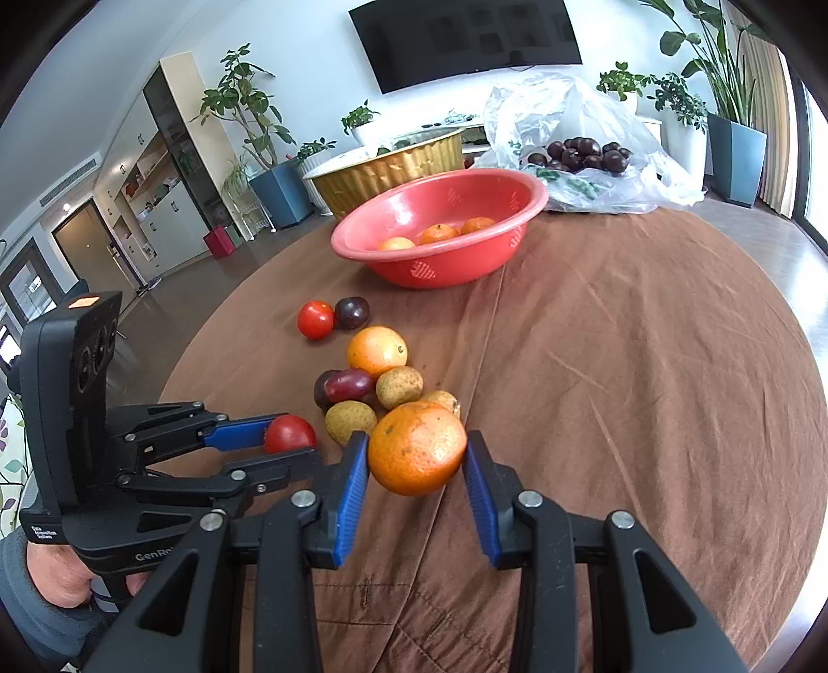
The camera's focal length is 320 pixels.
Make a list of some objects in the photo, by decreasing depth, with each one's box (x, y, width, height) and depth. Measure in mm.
blue plant pot: [249, 162, 64, 66], 2055 mm
green potted plant: [297, 137, 39, 78], 1846 mm
white plant pot: [297, 149, 37, 66], 1834 mm
white plant pot: [351, 119, 32, 28], 1739 mm
green potted plant: [341, 99, 39, 47], 1637 mm
clear plastic bag: [474, 74, 229, 139], 294 mm
red plastic basin: [331, 169, 217, 120], 275 mm
dark purple grape: [334, 297, 36, 33], 244 mm
red tomato: [298, 301, 37, 39], 244 mm
dark purple grape: [314, 370, 27, 42], 188 mm
dark purple grape: [323, 369, 51, 35], 175 mm
red tomato: [264, 415, 53, 38], 162 mm

